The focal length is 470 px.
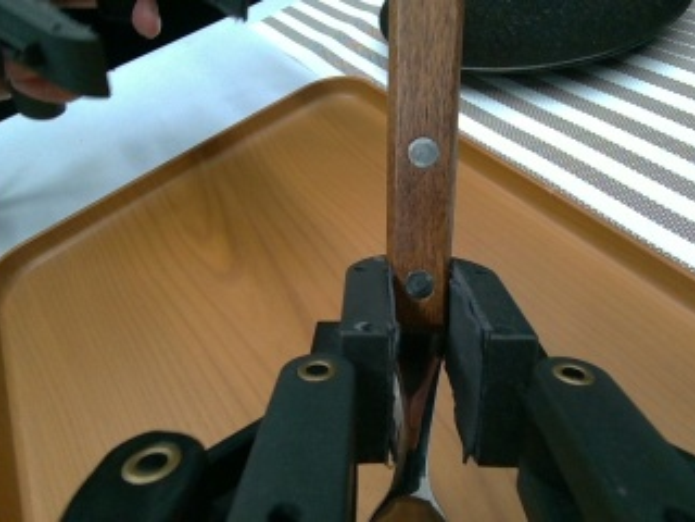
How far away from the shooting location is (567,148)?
0.831 ft

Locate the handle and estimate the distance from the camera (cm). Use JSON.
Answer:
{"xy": [424, 120], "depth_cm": 8.0}

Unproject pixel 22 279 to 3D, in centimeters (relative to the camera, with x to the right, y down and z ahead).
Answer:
(-19.3, 1.1, 28.9)

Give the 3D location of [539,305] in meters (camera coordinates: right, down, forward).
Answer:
(0.081, 0.019, 0.194)

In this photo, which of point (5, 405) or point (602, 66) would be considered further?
point (602, 66)

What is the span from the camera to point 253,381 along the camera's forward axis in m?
0.205

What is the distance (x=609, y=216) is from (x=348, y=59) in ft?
0.778

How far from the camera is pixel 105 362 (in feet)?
0.765

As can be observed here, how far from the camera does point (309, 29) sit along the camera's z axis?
1.383 ft

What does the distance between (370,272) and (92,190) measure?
31.6 centimetres

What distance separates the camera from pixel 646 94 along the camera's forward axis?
26.6 cm

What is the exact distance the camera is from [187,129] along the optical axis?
363mm

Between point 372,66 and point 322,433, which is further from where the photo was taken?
point 372,66

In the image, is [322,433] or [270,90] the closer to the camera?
[322,433]

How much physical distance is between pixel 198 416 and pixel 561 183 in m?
0.206

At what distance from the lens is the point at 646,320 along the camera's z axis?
0.179 m

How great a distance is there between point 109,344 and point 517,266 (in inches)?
7.89

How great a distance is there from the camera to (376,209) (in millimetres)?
253
